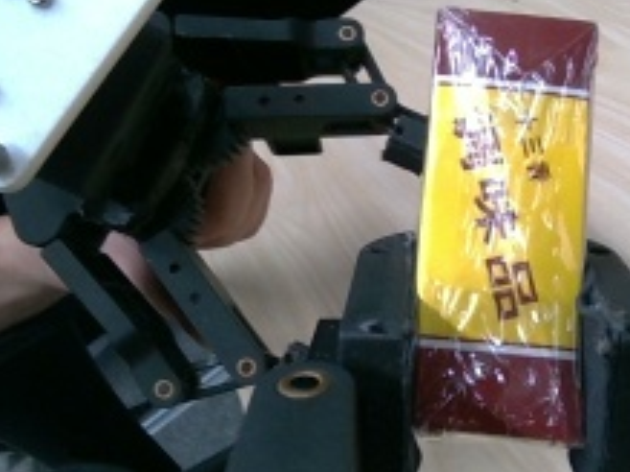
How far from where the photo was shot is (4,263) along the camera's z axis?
11.29 inches

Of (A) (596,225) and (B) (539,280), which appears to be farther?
(A) (596,225)

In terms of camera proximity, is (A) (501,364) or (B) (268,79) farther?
(B) (268,79)

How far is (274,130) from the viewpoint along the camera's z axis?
0.629 ft

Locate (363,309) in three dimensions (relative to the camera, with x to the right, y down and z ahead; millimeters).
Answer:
(7, 9, 80)

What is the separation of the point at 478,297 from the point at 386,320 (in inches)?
0.60

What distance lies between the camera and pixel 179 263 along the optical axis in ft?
0.600

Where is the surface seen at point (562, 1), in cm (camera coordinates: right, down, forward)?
(15.1, -14.3, 36.1)

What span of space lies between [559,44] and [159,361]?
0.132 m

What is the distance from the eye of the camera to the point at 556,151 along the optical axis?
84 millimetres

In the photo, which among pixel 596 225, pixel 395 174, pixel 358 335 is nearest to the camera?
pixel 358 335

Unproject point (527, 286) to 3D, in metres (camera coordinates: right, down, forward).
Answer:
(0.029, 0.007, 0.082)

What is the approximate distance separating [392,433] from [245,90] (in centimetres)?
13.5

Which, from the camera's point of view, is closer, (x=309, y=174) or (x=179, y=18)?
(x=179, y=18)

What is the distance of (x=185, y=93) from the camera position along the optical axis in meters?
0.186

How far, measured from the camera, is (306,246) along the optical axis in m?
0.345

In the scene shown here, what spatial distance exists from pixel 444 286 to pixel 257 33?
0.418 feet

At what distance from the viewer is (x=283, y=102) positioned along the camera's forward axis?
0.188 meters

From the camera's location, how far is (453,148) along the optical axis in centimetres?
8.7

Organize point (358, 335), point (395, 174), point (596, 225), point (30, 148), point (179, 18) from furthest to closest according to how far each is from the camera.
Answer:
point (395, 174) > point (596, 225) > point (179, 18) > point (30, 148) > point (358, 335)

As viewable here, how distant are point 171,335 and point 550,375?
0.417 ft

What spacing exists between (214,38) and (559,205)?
0.133 m

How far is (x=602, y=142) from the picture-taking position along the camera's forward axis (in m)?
0.269
